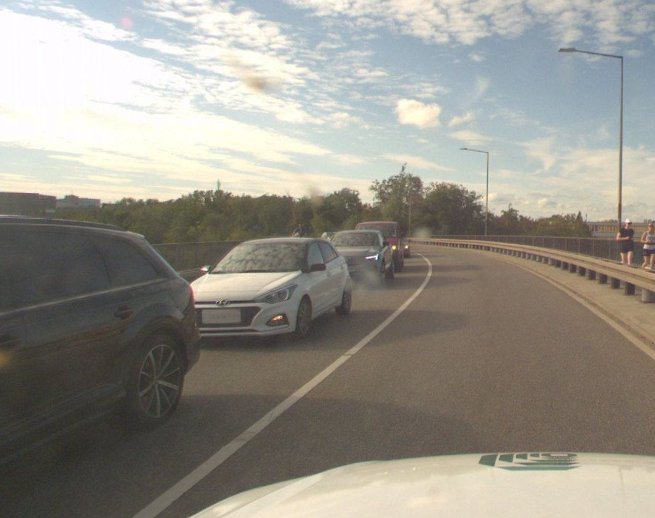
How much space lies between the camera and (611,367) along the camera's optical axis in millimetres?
6040

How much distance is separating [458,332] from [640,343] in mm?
2715

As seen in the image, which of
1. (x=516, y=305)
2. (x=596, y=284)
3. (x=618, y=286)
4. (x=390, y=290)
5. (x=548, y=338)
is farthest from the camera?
(x=390, y=290)

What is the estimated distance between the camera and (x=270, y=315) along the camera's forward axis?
29.3 ft

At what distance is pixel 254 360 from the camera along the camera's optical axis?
26.6 ft

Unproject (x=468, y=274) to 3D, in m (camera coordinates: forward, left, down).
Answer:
(20.44, -4.72, 0.56)

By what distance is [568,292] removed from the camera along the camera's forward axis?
43.7 ft

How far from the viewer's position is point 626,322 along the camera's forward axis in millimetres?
8649

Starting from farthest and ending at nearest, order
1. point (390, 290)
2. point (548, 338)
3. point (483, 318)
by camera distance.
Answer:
point (390, 290) → point (483, 318) → point (548, 338)

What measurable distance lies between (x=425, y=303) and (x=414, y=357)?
17.5ft

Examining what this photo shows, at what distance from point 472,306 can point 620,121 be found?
14.7 meters

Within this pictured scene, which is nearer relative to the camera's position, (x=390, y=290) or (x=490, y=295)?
(x=490, y=295)

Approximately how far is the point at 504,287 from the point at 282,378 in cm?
983

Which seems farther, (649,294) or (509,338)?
(649,294)

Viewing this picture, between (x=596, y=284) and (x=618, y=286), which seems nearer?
(x=618, y=286)

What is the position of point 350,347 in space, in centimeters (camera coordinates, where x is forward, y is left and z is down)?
(838, -32, 116)

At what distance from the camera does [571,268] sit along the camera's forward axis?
19423 mm

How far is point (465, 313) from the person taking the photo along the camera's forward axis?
1093 centimetres

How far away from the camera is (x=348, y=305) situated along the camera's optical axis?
1200 cm

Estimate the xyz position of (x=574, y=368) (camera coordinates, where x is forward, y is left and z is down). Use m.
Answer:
(6.07, -2.57, 1.20)

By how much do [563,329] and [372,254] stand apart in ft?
29.1

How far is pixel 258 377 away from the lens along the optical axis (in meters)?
7.03

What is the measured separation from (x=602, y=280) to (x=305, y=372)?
9.88 m
